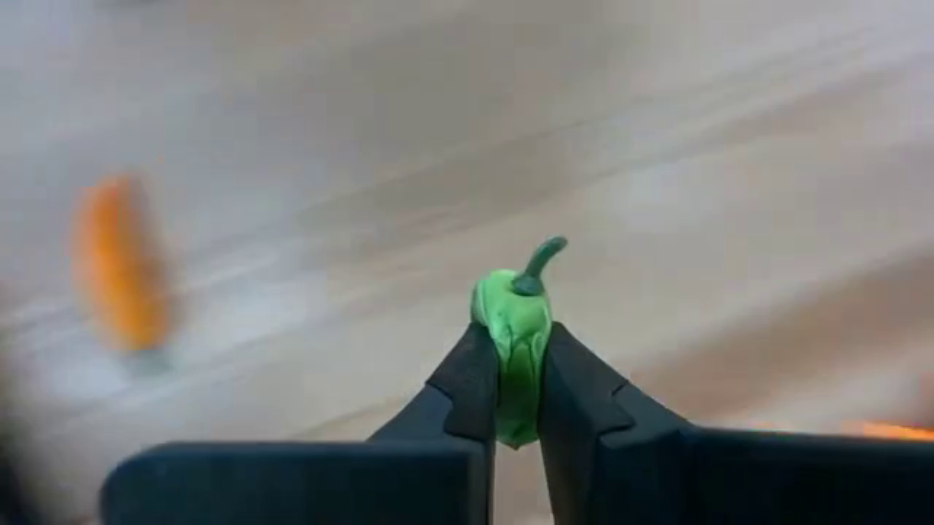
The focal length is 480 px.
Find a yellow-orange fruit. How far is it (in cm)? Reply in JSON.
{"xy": [118, 271], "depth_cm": 16.0}
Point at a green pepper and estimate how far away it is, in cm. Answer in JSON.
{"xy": [511, 308], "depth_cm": 9.9}
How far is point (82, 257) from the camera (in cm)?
15.8
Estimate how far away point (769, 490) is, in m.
0.036
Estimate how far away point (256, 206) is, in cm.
16.0
